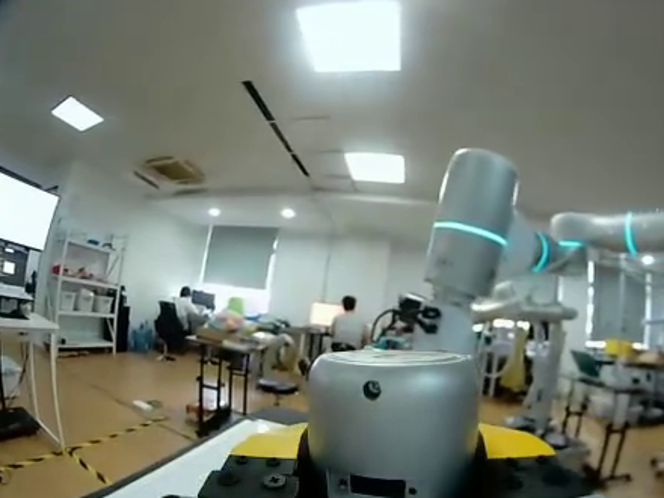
**Question:** Please determine whether the point at (349,242) is closer to the camera than the point at (630,453).
**Answer:** nope

**Question:** Quick one: depth of the point at (562,43)?
**Answer:** I'd estimate 124 cm.

**Question:** What distance is the point at (562,350) from the camera at?
**Answer:** Estimated at 174 cm.

**Question:** So how far away from us is the point at (396,420) in this picture?
**Answer:** I'd estimate 7 cm.

**Question:** Give me the range from the camera to the point at (427,86).
**Answer:** Around 205 cm.

**Question:** depth of the point at (554,58)
**Answer:** Depth: 138 cm.

